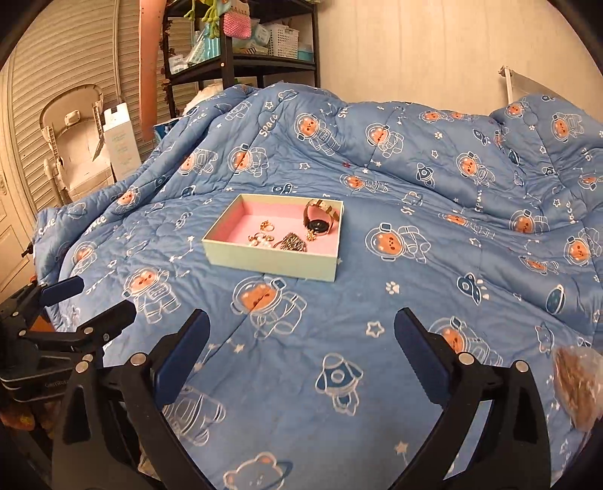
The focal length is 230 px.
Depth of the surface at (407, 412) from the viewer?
6.5 in
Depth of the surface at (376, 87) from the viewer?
43.6 in
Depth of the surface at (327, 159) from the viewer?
22.8 in
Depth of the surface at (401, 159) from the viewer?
20.0 in
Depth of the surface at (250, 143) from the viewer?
21.4 in
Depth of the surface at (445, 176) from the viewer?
18.6 in
